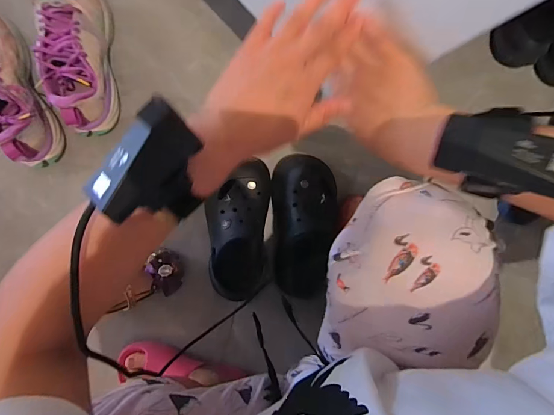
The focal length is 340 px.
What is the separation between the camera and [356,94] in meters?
0.308

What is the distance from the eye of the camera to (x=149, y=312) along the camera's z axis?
1.997 feet

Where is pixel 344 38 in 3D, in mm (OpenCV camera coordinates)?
(52, -132, 272)

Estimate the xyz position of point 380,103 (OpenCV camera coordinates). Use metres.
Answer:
(0.086, -0.088, 0.299)

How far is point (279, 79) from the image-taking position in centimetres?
25.3

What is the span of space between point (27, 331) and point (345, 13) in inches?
12.42

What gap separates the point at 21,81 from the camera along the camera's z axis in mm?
501

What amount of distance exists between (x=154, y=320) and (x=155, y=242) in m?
0.432

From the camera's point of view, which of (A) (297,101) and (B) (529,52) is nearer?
(A) (297,101)

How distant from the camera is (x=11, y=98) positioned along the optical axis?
460 millimetres

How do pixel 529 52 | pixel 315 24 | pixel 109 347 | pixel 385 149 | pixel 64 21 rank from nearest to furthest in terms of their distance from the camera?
pixel 315 24 → pixel 385 149 → pixel 64 21 → pixel 109 347 → pixel 529 52

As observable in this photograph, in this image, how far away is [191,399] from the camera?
0.337 m

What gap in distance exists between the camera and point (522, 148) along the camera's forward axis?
0.211 metres

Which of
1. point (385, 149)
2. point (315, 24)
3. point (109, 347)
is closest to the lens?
point (315, 24)

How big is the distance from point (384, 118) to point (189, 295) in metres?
0.473

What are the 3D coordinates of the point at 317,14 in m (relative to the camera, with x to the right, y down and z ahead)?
(0.030, -0.148, 0.265)

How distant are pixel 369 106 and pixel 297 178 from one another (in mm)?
277

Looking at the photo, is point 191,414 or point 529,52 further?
point 529,52

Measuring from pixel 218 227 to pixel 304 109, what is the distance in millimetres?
344

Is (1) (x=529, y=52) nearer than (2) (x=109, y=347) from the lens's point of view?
No

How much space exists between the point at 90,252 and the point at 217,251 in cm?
33.8

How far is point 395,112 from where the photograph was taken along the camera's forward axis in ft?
0.964

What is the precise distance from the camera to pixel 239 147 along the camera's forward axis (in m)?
0.255
